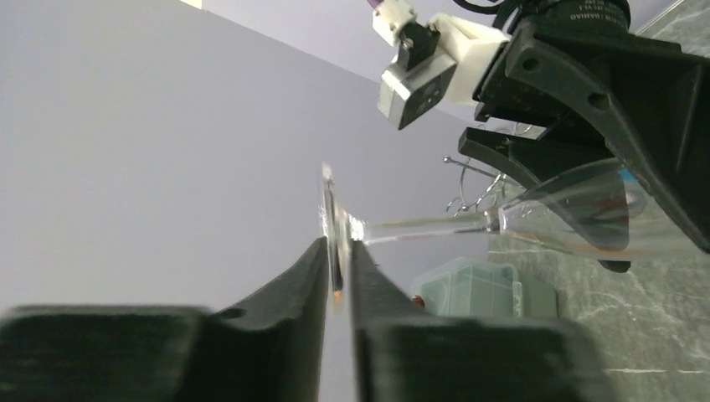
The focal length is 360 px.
Now find how far the spot at (437, 275) is from the spot at (595, 172). Measure in m.
=> 0.533 meters
Estimate the true distance between the spot at (603, 69) and the spot at (197, 126). Measure in m.
=> 0.781 meters
Can you estimate how far the spot at (614, 57) is from the spot at (676, 116) (m)?
=> 0.039 meters
How much distance separates the camera from the spot at (603, 69) (m)?
=> 0.160 meters
Which has the larger distance to the camera, the spot at (614, 57) or the spot at (437, 275)?
=> the spot at (437, 275)
whats closer to the camera the spot at (418, 38) or the spot at (197, 126)
=> the spot at (418, 38)
Depth estimate for the spot at (595, 172), please. Measure in m.
=> 0.175 meters
